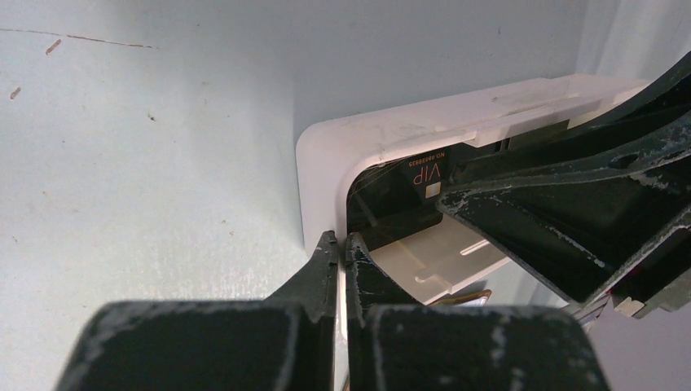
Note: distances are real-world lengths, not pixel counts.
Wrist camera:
Q: How far do you reckon the point at (169, 72) is from the point at (393, 51)? Answer in a sentence.
A: The direct distance between the point at (169, 72) and the point at (393, 51) works out to 4.2 inches.
Q: Along the optical axis, what's the offset from the point at (345, 237) to the point at (393, 51)? Answer in a sentence.
A: The front-to-back separation from the point at (345, 237) back to the point at (393, 51) is 1.8 inches.
Q: Estimate the distance from the camera to the point at (301, 247). Answer in a sentence.
A: The z-distance from the camera to the point at (301, 247) is 8.1 inches.
Q: i need the depth for the point at (397, 255)
Answer in a sentence.
A: The point at (397, 255) appears at a camera distance of 8.2 inches.
